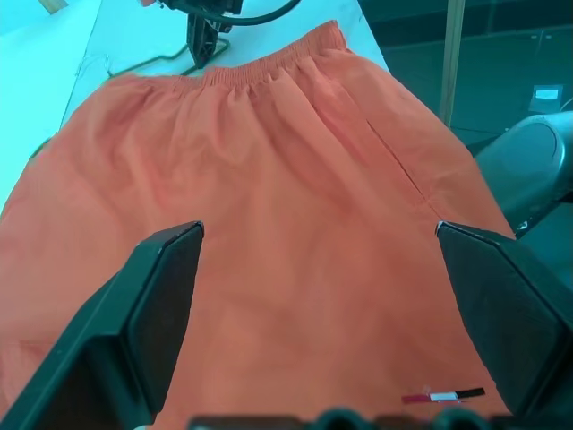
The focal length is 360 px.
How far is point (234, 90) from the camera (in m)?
0.35
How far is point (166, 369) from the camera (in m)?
0.07
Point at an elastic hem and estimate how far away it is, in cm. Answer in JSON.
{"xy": [327, 36], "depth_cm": 33.8}
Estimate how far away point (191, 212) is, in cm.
29.1
